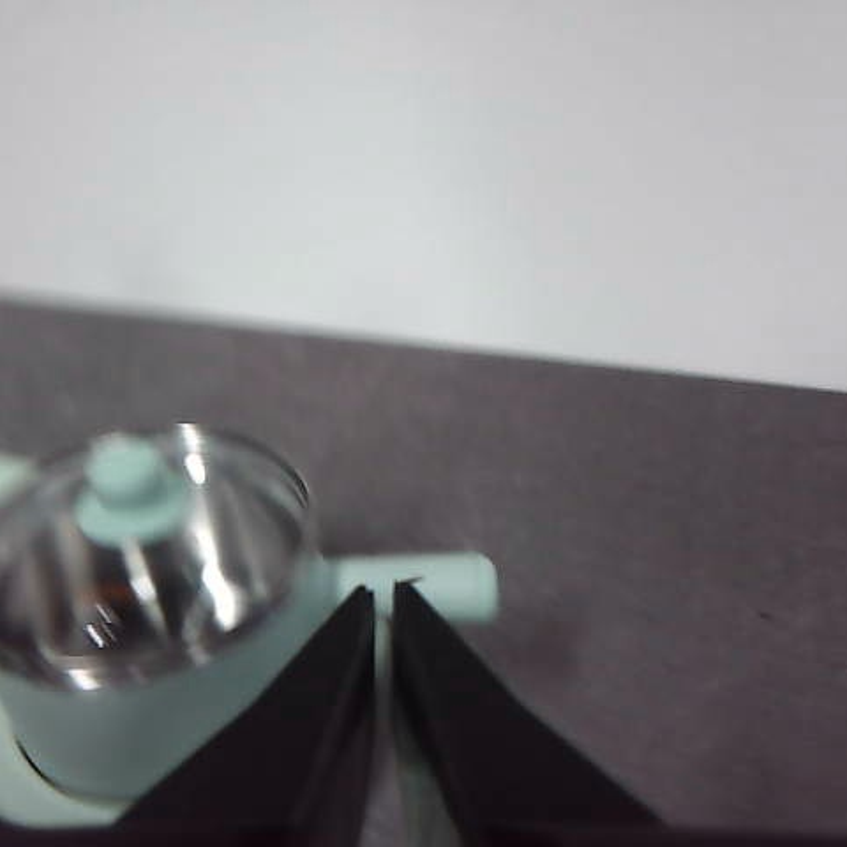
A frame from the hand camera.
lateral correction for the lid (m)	left 0.150
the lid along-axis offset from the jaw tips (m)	0.237
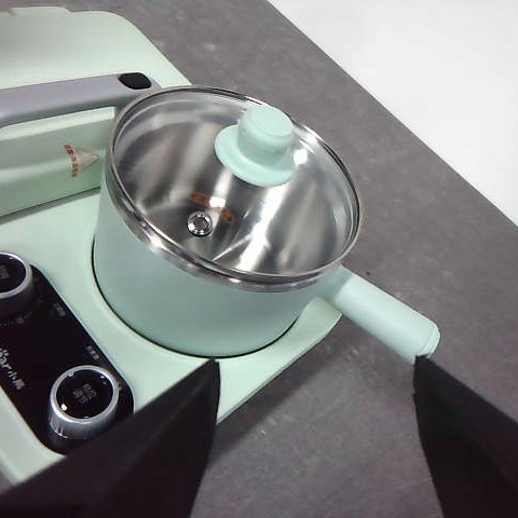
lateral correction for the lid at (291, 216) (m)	left 0.017
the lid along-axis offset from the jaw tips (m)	0.207
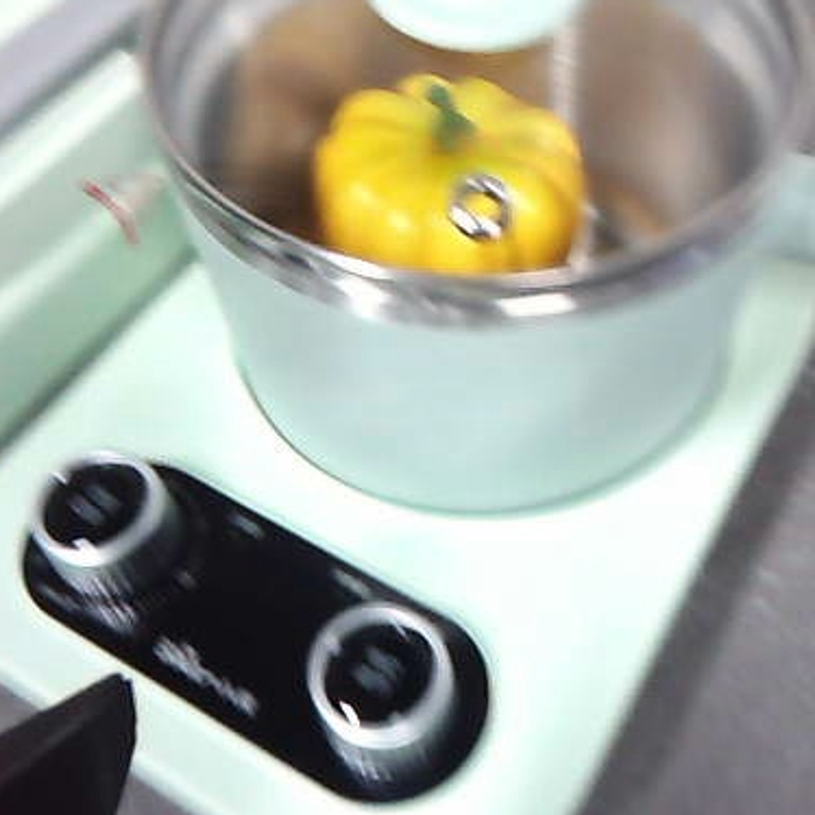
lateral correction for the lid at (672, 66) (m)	right 0.050
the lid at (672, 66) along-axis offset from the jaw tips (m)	0.183
